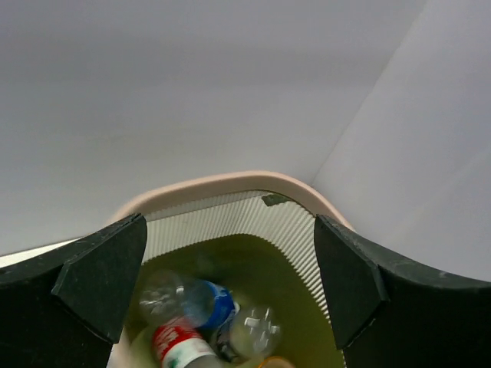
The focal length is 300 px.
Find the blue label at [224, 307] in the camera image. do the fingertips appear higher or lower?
higher

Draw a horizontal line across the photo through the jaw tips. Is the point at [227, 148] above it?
yes

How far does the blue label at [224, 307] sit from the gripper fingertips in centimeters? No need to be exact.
31

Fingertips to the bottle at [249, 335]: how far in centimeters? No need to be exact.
33

